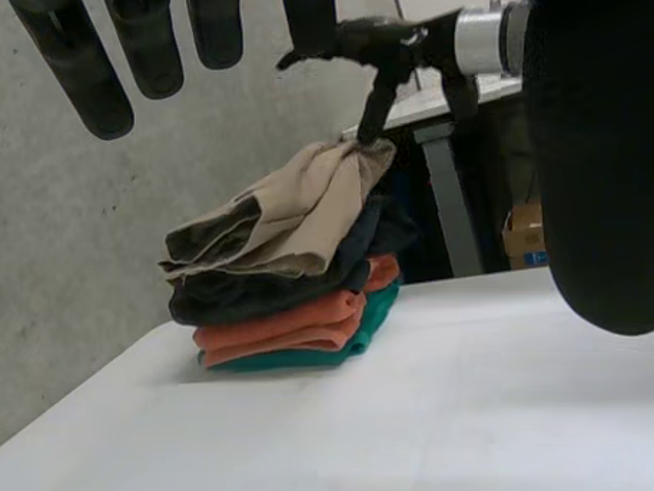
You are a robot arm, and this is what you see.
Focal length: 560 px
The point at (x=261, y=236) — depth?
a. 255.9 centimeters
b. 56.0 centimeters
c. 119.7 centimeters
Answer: b. 56.0 centimeters
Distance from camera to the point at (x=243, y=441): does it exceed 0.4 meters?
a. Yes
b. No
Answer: a. Yes
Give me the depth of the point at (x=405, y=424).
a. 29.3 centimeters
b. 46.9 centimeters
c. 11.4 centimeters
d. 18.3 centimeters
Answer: b. 46.9 centimeters
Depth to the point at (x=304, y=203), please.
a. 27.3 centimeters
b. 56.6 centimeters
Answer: b. 56.6 centimeters
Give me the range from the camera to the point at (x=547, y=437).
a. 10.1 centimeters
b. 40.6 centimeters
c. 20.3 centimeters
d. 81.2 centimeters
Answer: b. 40.6 centimeters
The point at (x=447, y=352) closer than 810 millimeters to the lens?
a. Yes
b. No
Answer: a. Yes
